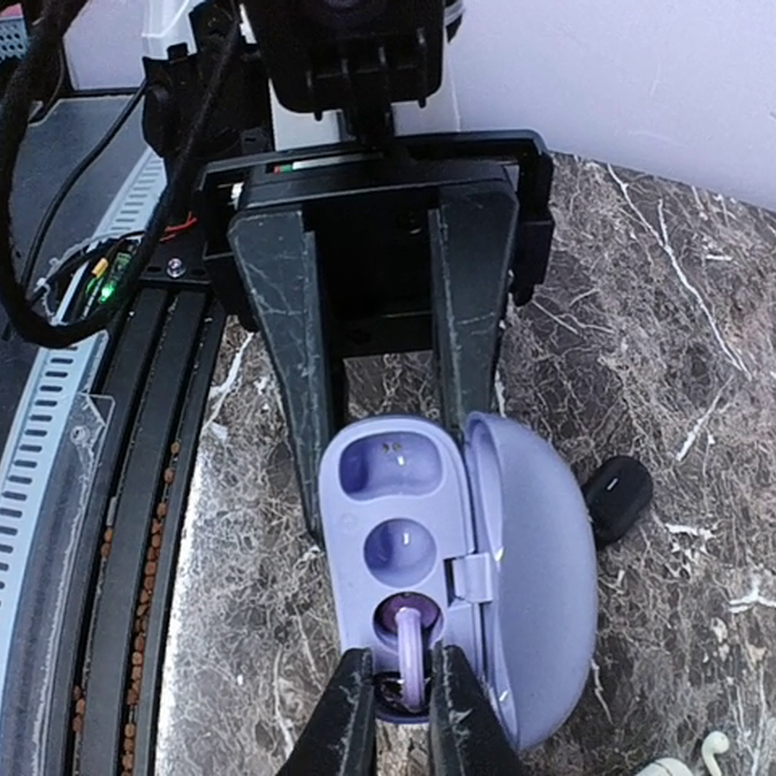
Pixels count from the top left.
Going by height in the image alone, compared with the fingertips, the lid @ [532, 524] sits higher.
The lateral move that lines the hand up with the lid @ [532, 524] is 2 centimeters to the right.
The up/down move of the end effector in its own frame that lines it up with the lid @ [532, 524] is 3 centimeters up.
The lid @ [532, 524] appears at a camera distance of 9 centimeters.
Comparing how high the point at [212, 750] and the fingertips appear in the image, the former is lower.
